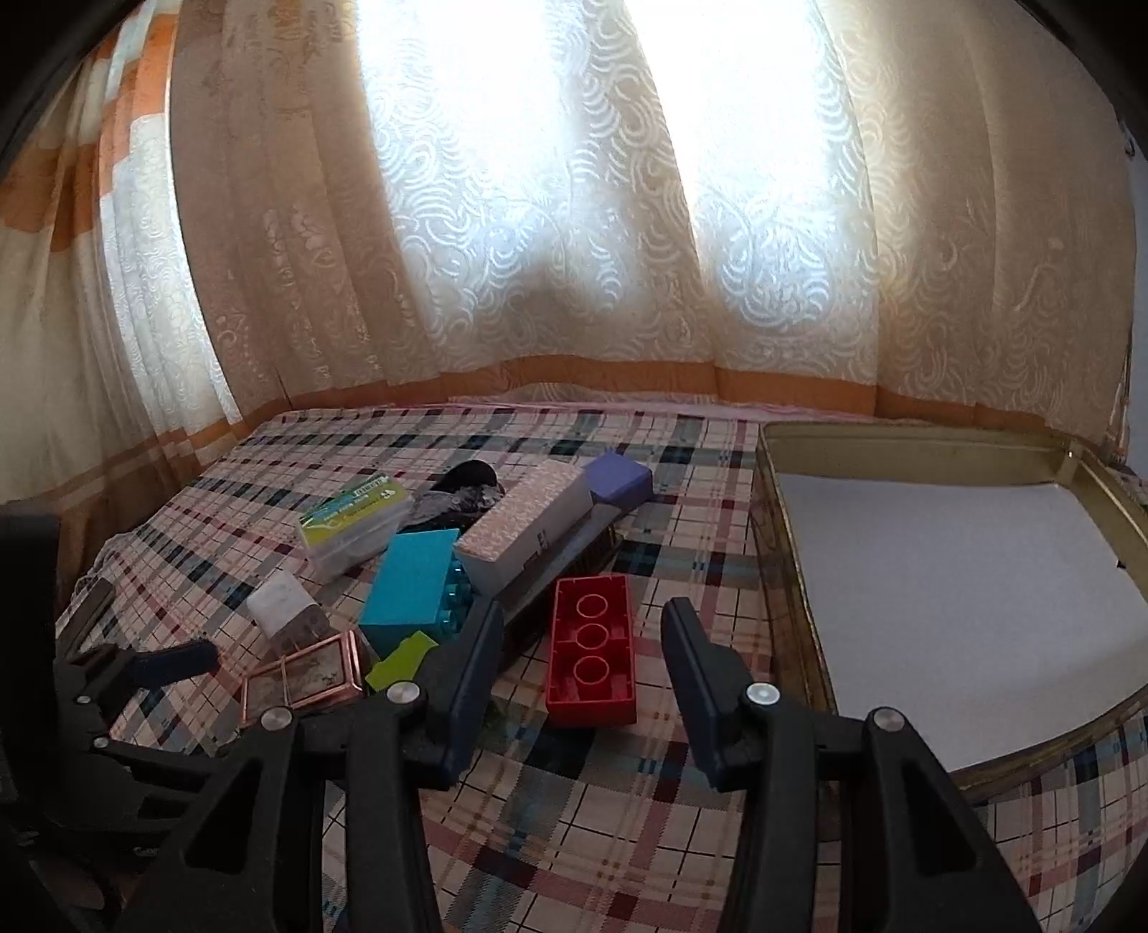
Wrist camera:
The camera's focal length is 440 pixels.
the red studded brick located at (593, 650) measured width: 32 mm
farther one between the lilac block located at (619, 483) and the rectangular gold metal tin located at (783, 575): the lilac block
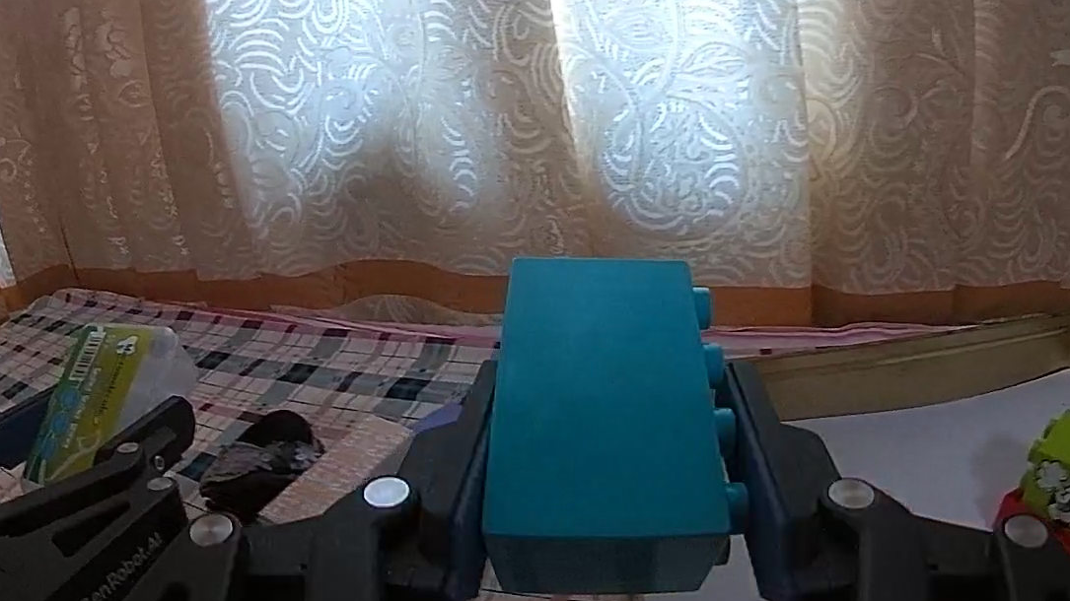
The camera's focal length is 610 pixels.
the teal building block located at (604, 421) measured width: 38 mm
